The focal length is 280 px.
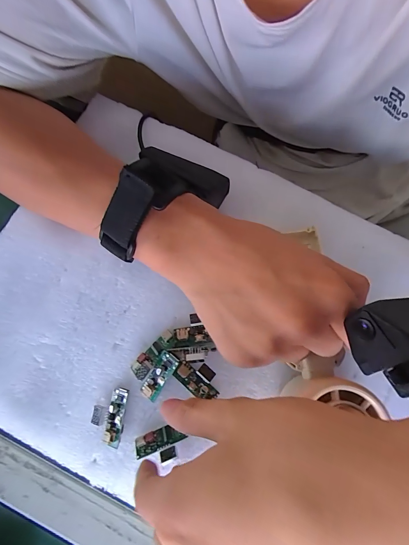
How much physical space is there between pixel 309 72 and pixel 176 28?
0.358ft

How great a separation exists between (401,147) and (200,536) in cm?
32.5

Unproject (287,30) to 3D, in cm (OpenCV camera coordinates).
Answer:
(5.5, -16.2, 19.0)

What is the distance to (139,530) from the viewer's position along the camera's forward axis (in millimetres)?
225

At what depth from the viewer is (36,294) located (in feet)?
0.75

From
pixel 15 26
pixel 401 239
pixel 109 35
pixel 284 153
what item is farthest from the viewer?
pixel 284 153

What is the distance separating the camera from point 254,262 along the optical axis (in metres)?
0.15

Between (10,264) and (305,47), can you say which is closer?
(305,47)

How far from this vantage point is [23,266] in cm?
23.1

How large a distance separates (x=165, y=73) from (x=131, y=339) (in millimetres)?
240

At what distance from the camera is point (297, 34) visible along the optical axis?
19.2cm

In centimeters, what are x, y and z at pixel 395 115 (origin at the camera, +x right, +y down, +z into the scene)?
(15.6, -12.9, 23.3)

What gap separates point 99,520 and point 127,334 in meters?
0.15

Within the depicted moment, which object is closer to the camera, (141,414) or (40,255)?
(141,414)

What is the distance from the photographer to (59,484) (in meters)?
0.23

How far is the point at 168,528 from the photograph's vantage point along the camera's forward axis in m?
0.11

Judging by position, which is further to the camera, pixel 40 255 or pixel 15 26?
pixel 40 255

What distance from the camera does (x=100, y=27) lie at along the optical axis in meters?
0.21

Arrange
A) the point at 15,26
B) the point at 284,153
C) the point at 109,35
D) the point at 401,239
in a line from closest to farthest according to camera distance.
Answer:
the point at 15,26 → the point at 109,35 → the point at 401,239 → the point at 284,153

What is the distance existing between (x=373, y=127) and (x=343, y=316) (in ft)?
0.68

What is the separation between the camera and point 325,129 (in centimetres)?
28.5

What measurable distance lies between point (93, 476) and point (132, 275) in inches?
5.80

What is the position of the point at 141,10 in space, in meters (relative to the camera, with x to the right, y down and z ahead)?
(-0.046, -0.191, 0.207)
